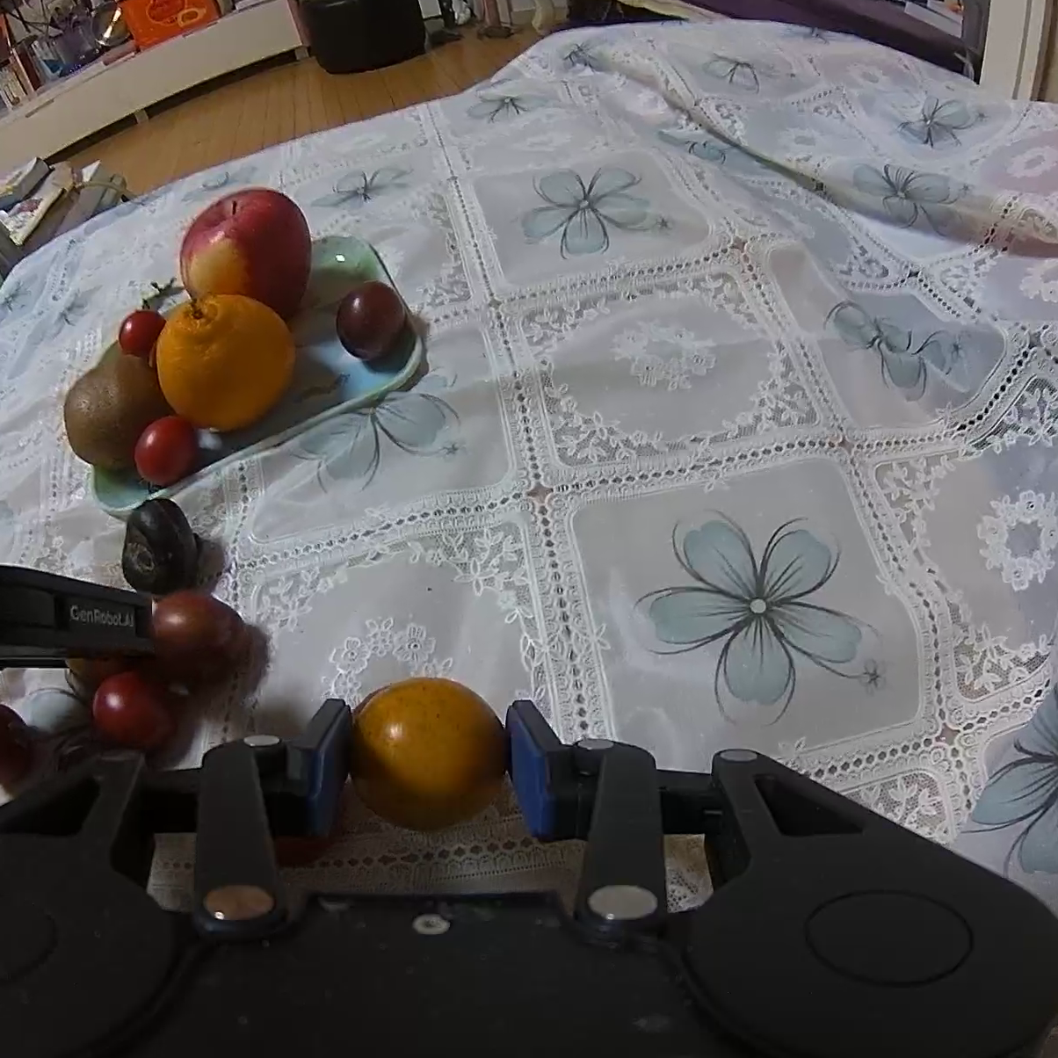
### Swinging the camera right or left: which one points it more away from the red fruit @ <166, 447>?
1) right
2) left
1

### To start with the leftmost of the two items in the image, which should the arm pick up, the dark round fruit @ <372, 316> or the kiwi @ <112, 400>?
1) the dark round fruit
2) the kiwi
2

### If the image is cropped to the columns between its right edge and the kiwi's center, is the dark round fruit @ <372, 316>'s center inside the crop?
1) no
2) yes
2

